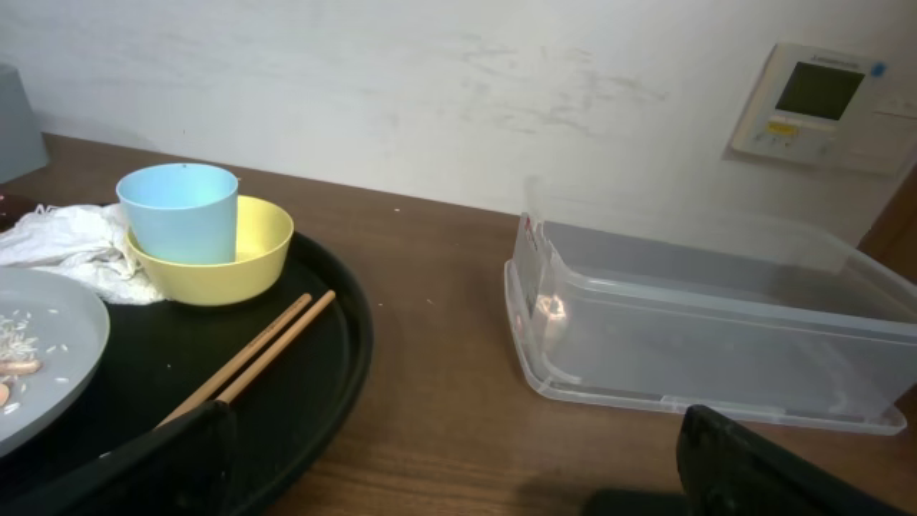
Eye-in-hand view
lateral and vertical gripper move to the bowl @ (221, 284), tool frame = left 17.3 centimetres and down 9.0 centimetres
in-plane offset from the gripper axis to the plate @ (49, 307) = left 28.2 centimetres and down 9.4 centimetres
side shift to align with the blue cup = left 21.7 centimetres
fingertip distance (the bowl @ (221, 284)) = 30.1 centimetres
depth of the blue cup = 35.8 centimetres
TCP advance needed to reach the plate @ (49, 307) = 20.2 centimetres
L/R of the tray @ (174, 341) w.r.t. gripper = left
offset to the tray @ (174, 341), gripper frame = left 19.7 centimetres, down 11.7 centimetres and forward 19.6 centimetres
